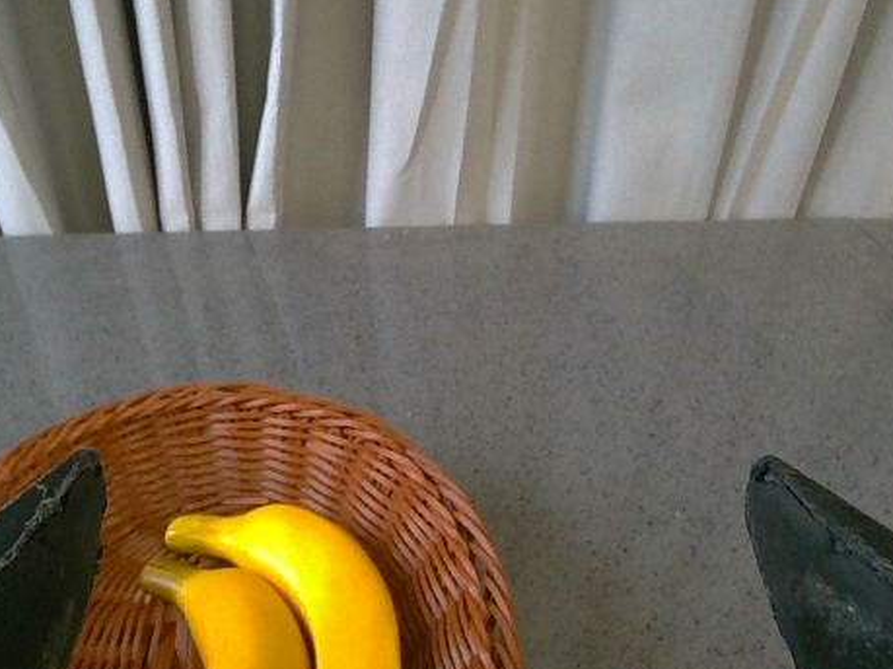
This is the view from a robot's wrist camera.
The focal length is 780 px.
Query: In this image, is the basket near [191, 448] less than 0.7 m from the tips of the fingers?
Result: yes
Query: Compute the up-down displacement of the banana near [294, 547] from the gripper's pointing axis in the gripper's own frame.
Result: down 0.179 m
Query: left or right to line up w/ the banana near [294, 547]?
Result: left
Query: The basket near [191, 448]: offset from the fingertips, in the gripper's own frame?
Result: left 0.091 m; down 0.180 m; forward 0.214 m
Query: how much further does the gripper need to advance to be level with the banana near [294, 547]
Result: 0.151 m
